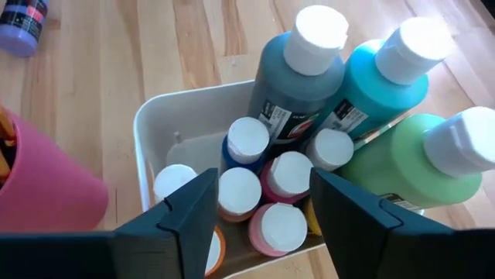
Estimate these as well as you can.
In this image, the green bottle near [421, 167] sits on the gripper's right.
Centering the claw on the turquoise bottle near [384, 85] means moving it 0.07 meters to the right and 0.03 meters up.
Centering the claw on the dark teal bottle near [298, 85] means moving it 0.02 meters to the right and 0.03 meters up.
The forward distance from the fingertips along the tool axis to the turquoise bottle near [384, 85] is 0.05 meters.
